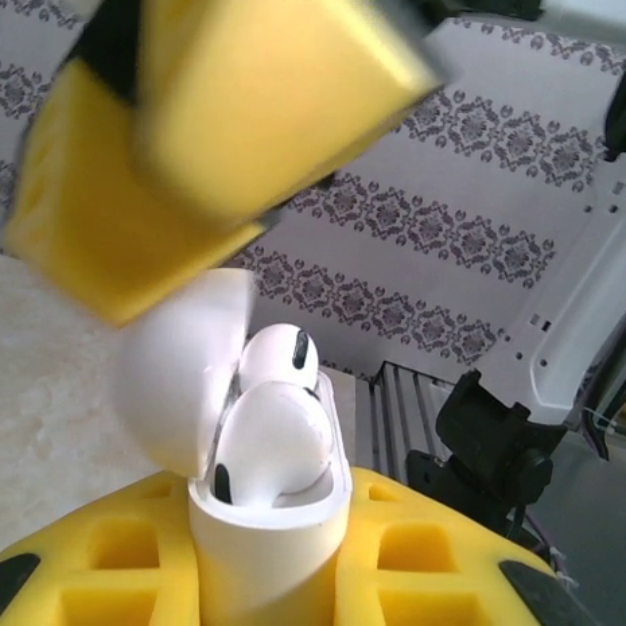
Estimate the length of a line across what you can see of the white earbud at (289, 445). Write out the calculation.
Actual span ≈ 1.5 cm
Edge pixels: (219, 440), (332, 449)
Apparent span = √((332 − 219)² + (449 − 440)²) = 113 px
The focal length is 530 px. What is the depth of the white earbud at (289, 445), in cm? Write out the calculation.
Depth = focal length × actual span ÷ apparent span = 530 × 1.5 ÷ 113 = 7.0 cm
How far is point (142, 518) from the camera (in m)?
0.071
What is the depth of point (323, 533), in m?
0.063
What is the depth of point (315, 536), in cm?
6.2
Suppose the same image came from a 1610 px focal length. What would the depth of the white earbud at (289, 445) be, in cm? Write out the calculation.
Depth = focal length × actual span ÷ apparent span = 1610 × 1.5 ÷ 113 = 21.4 cm
